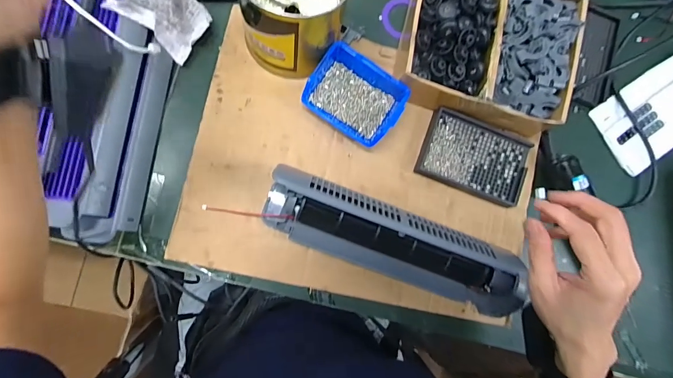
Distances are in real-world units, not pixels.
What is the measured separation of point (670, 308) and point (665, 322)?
22 mm

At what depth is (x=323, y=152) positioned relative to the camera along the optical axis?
455mm

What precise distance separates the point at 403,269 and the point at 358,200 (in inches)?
4.24

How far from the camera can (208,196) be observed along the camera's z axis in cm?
42.9

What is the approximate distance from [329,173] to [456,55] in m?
0.205

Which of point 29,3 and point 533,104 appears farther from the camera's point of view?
point 533,104

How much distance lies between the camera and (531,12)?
42.8cm

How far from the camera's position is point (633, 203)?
1.700ft

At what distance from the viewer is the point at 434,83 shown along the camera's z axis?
0.424 m

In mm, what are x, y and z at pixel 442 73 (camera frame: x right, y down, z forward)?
(126, -137, 429)

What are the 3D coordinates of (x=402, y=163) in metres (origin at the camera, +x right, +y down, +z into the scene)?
(0.086, -0.033, 0.469)

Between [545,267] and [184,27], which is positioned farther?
[184,27]

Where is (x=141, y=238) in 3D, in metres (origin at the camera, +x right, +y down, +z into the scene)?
(-0.224, 0.057, 0.415)

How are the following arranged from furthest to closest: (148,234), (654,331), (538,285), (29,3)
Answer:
(654,331), (148,234), (538,285), (29,3)

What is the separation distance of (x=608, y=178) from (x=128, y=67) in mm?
642

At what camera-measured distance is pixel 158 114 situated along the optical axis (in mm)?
427

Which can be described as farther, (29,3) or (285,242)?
(285,242)

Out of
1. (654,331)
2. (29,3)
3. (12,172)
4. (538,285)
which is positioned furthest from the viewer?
(654,331)

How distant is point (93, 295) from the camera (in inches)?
39.44

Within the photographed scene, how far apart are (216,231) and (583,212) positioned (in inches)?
14.67

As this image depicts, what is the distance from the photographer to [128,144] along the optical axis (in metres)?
0.400

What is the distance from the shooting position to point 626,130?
516 millimetres

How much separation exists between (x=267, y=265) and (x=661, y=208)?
0.578 meters
